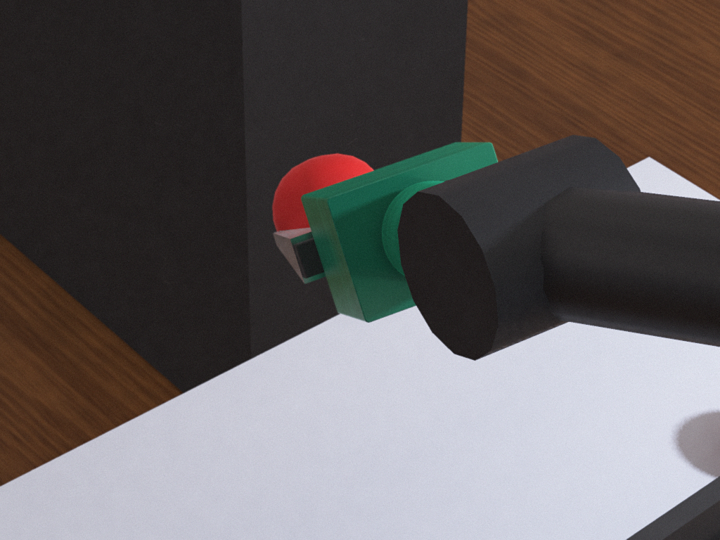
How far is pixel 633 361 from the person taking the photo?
4.385 feet

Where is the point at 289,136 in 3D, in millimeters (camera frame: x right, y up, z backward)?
(-73, 138, -2199)

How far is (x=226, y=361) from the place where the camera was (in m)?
2.385

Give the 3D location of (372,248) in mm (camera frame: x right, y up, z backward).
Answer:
(5, 9, -919)

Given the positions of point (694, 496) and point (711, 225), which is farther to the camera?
point (694, 496)

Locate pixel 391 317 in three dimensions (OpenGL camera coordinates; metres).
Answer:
(0.020, -0.031, -1.369)

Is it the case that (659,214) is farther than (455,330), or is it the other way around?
(455,330)

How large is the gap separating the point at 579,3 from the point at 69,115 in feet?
3.471

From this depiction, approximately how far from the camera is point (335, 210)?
0.914 meters

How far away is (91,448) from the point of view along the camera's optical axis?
126.6cm

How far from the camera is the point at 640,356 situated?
1.340 meters

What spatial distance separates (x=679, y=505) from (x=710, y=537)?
0.106 ft

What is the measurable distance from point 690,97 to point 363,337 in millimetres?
1769

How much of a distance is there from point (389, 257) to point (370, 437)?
14.85 inches

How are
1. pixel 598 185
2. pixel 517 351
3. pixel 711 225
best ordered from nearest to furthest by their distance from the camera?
pixel 711 225 < pixel 598 185 < pixel 517 351

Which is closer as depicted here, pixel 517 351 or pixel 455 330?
pixel 455 330

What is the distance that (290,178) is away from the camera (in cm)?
107.8

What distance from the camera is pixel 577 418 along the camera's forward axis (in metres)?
1.293

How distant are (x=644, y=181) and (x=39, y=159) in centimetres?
122.5

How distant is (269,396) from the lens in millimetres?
1306

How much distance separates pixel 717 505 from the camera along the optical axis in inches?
44.50

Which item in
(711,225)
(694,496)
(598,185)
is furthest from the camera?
(694,496)
